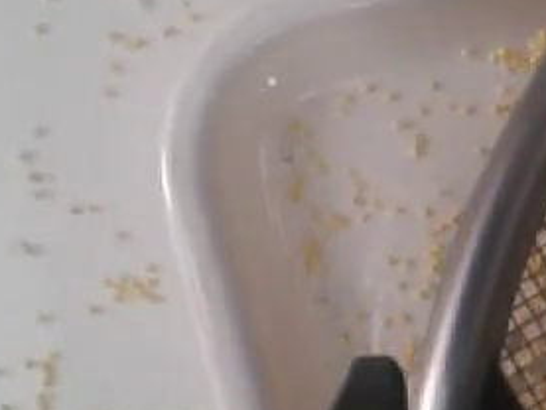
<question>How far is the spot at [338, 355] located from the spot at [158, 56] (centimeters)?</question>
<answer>6.0 cm</answer>
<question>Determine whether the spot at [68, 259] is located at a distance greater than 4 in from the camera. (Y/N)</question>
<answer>Y</answer>
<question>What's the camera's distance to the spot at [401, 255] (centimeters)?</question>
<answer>16.7 cm</answer>
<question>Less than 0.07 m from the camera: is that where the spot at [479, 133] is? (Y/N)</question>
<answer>N</answer>
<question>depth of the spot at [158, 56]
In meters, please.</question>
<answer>0.170 m</answer>
